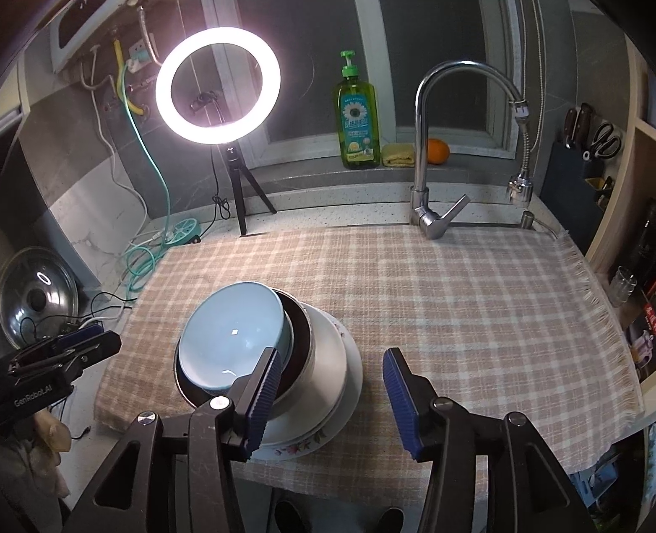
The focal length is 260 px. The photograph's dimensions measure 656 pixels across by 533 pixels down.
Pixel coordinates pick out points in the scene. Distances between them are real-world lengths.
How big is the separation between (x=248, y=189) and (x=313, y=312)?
0.453 m

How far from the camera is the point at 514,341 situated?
273mm

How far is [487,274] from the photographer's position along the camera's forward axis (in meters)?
0.361

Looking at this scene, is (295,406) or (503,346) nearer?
(295,406)

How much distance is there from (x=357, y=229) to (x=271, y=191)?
27.5 centimetres

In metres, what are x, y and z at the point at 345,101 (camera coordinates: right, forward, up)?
(0.036, 0.460, 0.345)

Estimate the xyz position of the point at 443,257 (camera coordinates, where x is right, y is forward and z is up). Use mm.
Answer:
(192, 400, 17)

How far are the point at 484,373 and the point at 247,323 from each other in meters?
0.279

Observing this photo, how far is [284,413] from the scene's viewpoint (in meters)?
0.211

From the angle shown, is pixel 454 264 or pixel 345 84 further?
pixel 345 84

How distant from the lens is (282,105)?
1.940 feet

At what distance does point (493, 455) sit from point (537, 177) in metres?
0.724

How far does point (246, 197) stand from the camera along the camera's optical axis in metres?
0.641

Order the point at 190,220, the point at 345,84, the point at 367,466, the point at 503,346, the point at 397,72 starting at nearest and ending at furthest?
the point at 367,466 < the point at 503,346 < the point at 345,84 < the point at 397,72 < the point at 190,220

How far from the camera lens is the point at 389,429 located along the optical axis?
0.764 ft

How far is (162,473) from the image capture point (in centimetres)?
4.6

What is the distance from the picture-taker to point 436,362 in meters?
0.280

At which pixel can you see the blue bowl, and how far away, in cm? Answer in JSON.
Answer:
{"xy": [230, 331], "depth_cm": 23.1}
